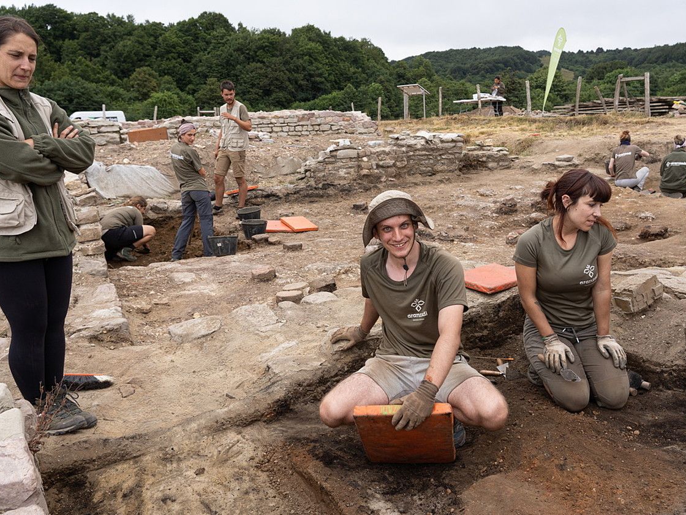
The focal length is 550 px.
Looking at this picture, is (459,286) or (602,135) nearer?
(459,286)

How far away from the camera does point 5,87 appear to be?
243cm

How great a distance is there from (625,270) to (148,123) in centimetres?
1528

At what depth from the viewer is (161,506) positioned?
2387mm

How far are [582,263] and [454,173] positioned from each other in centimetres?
983

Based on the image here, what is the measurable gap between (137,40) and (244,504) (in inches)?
1788

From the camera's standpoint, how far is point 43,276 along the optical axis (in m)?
2.51

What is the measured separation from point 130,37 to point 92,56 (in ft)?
10.9

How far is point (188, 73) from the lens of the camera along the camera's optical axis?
4162 cm

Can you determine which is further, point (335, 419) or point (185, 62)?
point (185, 62)

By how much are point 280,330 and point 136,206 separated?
499 cm

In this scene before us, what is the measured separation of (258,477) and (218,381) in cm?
109

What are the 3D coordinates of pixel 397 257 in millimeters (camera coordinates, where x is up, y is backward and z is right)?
(2, -2583, 258)

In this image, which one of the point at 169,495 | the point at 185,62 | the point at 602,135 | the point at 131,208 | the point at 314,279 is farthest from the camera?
the point at 185,62

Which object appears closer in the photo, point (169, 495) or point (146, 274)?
point (169, 495)

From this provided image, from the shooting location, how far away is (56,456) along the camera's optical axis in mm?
2605

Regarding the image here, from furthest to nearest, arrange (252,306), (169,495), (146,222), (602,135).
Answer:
1. (602,135)
2. (146,222)
3. (252,306)
4. (169,495)

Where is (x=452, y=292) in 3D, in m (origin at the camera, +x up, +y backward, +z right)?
(-0.16, -2.49, 0.51)

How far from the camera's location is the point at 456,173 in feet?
41.1

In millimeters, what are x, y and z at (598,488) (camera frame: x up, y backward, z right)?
(-974, -2253, 1077)

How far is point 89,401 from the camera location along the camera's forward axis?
10.5 ft

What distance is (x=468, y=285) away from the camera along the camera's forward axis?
381 cm

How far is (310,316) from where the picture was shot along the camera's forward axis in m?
4.40
